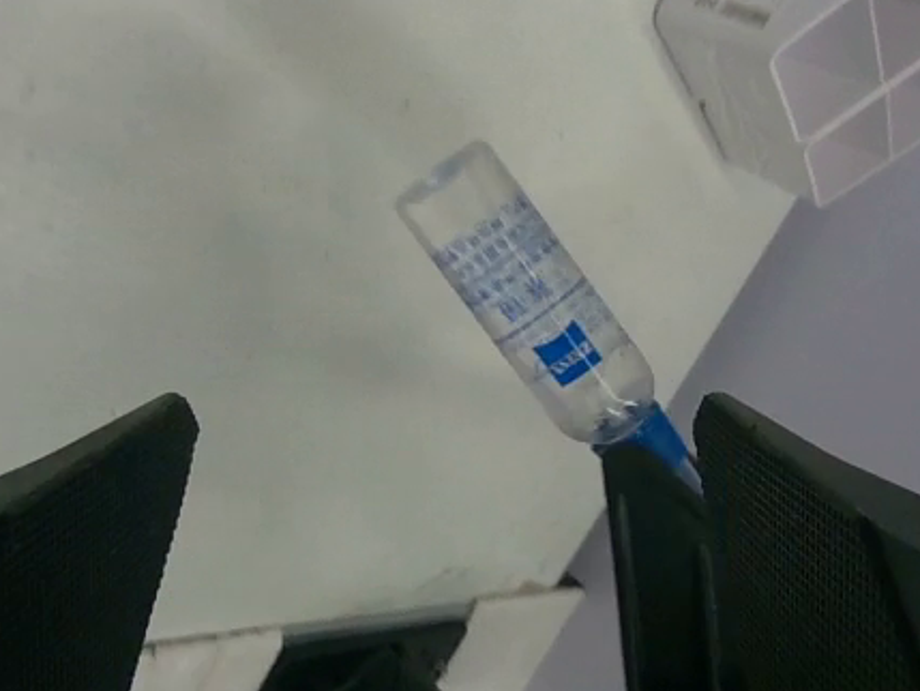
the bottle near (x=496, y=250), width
Around 1.2 in, I'd say.
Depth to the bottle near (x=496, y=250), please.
The camera is 8.5 in from the bottle near (x=496, y=250).
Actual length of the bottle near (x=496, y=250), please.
3.5 in end to end.
